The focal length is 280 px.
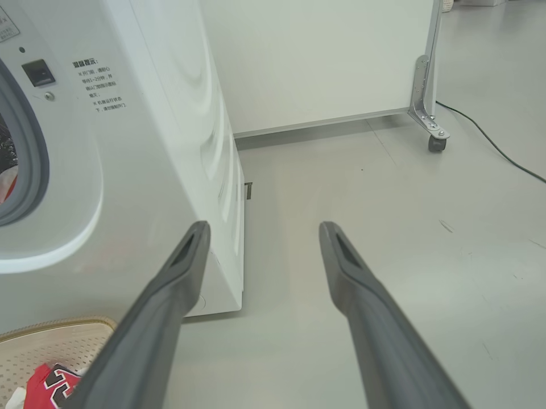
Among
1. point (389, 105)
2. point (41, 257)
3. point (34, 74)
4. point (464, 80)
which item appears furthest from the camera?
point (464, 80)

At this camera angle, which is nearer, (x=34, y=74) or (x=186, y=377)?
(x=34, y=74)

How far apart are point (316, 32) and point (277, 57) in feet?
0.376

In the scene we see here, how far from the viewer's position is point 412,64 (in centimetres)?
79.6

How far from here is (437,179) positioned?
2.382 ft

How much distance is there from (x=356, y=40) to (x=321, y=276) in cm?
62.1

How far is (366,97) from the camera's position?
0.857m

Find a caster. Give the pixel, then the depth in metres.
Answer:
[437,145], 0.789 metres

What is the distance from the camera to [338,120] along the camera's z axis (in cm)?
90.5

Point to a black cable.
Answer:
(515, 164)

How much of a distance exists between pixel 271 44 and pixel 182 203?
0.605 metres

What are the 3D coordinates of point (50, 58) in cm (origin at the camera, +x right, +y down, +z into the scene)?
(-18.9, -12.5, 21.6)

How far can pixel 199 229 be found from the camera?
94mm

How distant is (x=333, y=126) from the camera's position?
0.990 m

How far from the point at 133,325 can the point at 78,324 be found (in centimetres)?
43.5

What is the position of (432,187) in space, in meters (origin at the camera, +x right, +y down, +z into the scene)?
(0.391, -0.041, 0.704)

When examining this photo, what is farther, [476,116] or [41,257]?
[476,116]

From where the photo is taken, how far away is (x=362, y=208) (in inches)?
26.97

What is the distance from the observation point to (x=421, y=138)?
86.6cm
